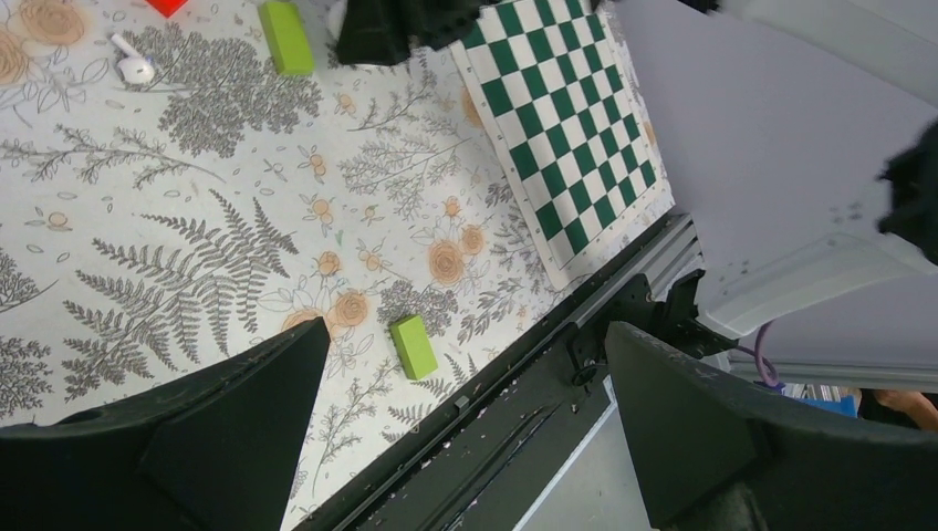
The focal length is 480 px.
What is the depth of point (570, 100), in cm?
60.4
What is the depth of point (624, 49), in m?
0.72
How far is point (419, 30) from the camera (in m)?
0.32
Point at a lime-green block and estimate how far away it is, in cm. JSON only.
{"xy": [291, 38], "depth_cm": 35.1}
